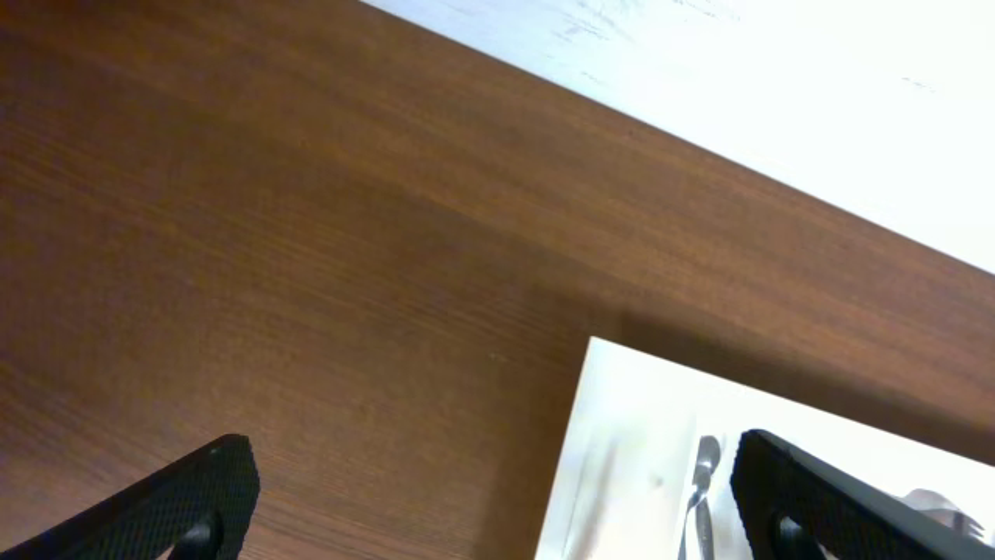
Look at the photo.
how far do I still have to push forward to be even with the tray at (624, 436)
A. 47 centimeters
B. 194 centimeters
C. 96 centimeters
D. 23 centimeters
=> D.
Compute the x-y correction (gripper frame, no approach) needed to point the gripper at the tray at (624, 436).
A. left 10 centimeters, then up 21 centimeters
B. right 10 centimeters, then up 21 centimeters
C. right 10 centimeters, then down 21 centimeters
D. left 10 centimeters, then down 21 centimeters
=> C.
